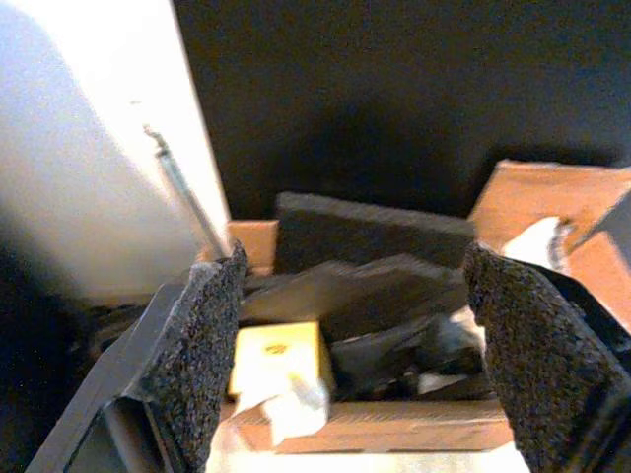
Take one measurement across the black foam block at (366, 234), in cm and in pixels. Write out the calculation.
Actual span ≈ 22.3 cm
Endpoints: (278, 232), (471, 238)
Span in the image = √((471 - 278)² + (238 - 232)²) = 193 px
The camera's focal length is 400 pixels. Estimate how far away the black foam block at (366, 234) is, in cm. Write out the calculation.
Depth = focal length × actual span / span in the image = 400 × 22.3 / 193 = 46.2 cm
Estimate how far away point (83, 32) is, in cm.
43.6
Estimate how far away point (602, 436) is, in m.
0.06
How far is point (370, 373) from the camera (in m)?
0.55
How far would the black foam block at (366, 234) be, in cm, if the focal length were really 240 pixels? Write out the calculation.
Depth = focal length × actual span / span in the image = 240 × 22.3 / 193 = 27.7 cm
